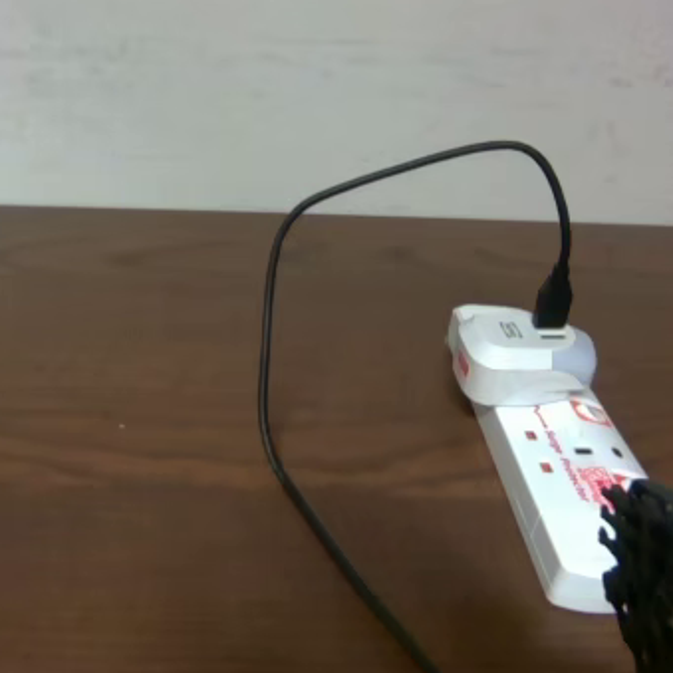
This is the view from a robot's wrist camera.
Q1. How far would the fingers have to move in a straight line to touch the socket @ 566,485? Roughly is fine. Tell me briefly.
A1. Around 245 millimeters to the socket @ 566,485.

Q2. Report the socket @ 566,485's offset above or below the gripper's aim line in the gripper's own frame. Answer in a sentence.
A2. It's 123 millimeters down in the gripper's frame.

